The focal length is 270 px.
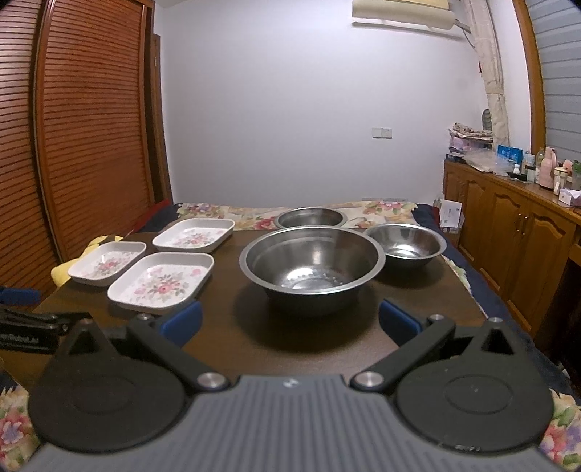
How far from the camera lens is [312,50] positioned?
5.790 ft

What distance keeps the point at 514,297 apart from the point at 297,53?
226.3 cm

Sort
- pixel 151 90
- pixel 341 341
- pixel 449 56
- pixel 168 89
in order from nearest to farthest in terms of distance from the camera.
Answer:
pixel 341 341, pixel 151 90, pixel 449 56, pixel 168 89

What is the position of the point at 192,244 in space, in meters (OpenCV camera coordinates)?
(-0.194, 0.013, 0.494)

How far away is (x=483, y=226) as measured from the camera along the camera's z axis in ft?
4.67

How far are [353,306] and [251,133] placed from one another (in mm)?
2071

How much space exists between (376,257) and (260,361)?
17.3 centimetres

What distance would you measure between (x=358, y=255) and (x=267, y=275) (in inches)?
4.86

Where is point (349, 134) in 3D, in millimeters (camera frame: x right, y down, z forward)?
(454, -832, 2022)

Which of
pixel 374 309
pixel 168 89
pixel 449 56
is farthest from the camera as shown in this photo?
pixel 168 89

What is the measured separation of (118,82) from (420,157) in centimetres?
219.9

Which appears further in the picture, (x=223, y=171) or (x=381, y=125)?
(x=223, y=171)

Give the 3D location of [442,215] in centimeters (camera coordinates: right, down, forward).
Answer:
(116.1, -17.4, 184.7)

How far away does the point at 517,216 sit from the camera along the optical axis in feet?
3.40

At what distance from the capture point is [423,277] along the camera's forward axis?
347 millimetres

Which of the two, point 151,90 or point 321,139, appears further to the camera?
point 321,139

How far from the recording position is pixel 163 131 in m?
2.16

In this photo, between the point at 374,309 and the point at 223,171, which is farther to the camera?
the point at 223,171

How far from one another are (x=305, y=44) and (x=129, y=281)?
2.16m

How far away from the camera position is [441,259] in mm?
390

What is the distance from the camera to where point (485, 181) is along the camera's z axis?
136.0 cm

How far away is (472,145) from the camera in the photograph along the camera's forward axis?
163.6 cm

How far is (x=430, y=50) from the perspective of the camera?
1.60 m
